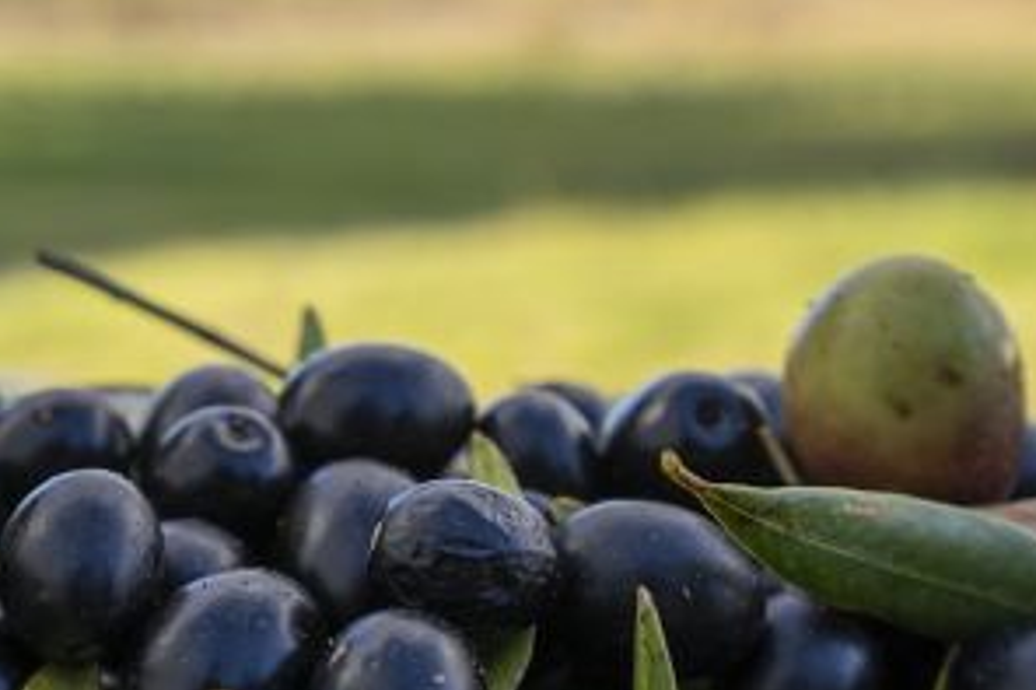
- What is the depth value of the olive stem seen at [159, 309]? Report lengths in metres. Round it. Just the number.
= 0.34
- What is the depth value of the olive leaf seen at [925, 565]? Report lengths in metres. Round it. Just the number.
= 0.29
